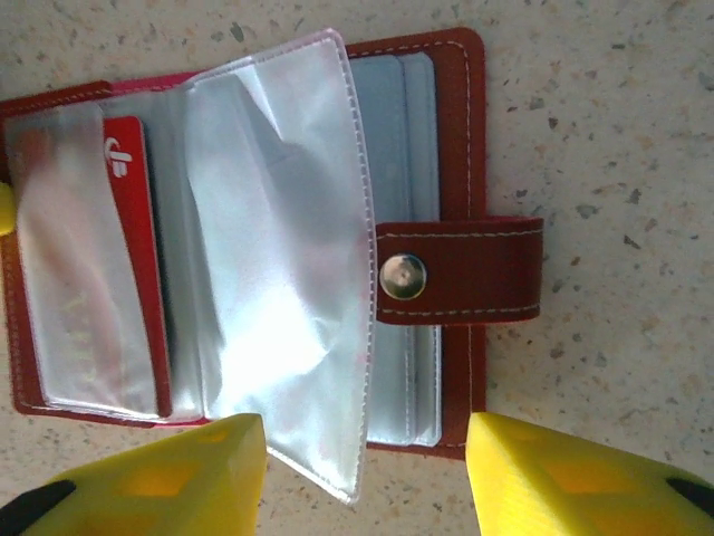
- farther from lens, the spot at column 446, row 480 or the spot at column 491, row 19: spot at column 446, row 480
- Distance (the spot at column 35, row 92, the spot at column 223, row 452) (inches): 5.2
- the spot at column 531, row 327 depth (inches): 4.2
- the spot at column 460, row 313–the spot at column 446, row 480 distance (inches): 2.2
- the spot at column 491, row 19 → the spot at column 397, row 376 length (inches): 3.4
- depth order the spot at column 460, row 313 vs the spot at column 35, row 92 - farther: spot at column 35, row 92
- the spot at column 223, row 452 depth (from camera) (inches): 2.9
